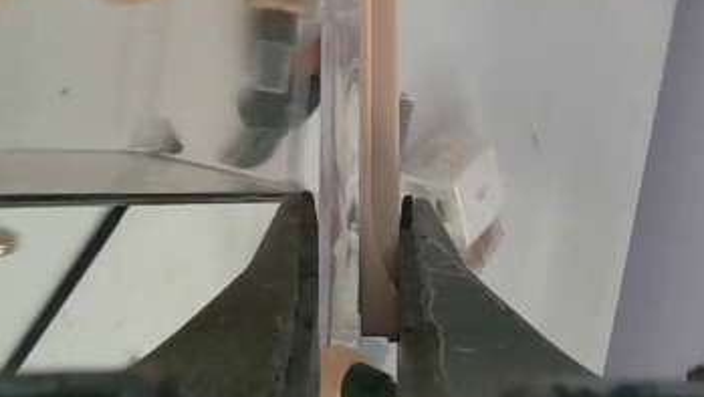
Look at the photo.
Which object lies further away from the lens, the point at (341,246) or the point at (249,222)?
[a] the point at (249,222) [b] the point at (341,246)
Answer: [a]
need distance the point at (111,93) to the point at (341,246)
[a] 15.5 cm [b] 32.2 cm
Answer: [b]
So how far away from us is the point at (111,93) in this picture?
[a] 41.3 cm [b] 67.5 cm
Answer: [a]
